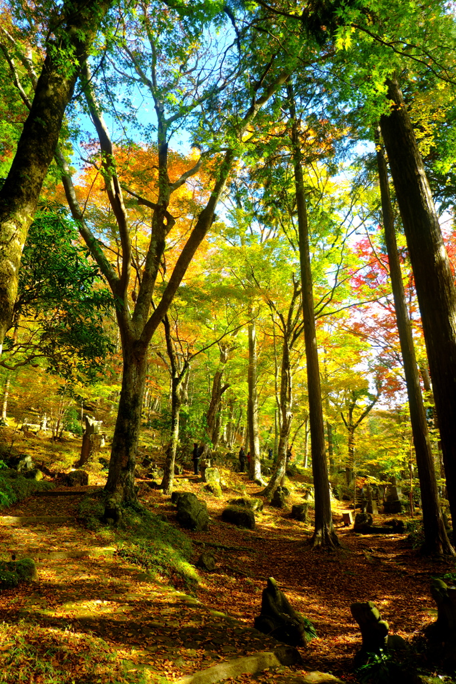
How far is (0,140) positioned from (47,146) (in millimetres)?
3920

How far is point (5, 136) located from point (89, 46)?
3.01 meters

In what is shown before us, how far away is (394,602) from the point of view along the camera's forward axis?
5406 millimetres

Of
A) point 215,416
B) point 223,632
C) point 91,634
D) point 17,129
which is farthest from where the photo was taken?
point 215,416

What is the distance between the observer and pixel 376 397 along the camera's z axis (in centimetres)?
1844

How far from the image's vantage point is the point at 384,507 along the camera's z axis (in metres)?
15.7

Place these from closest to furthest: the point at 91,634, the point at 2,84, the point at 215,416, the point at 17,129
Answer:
the point at 91,634 < the point at 2,84 < the point at 17,129 < the point at 215,416

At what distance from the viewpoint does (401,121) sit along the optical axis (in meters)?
4.92

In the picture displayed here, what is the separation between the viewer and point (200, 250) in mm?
15961

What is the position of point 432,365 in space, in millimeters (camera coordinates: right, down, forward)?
(2395, 269, 3920)

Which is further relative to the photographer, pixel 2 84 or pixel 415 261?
pixel 2 84

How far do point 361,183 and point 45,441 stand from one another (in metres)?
15.8

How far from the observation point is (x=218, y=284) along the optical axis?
1312cm

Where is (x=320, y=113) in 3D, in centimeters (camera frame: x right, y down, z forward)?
(234, -580, 852)

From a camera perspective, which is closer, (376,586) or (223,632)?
(223,632)

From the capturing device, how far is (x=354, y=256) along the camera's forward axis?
12.1m

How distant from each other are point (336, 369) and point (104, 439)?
1247cm

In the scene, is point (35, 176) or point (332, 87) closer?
point (35, 176)

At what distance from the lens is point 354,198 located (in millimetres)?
11406

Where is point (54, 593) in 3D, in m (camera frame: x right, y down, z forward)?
(-1.94, 2.81, 3.75)

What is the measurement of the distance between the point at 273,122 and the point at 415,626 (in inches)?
393

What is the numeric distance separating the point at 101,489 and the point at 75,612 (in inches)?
196

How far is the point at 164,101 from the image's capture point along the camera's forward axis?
779cm
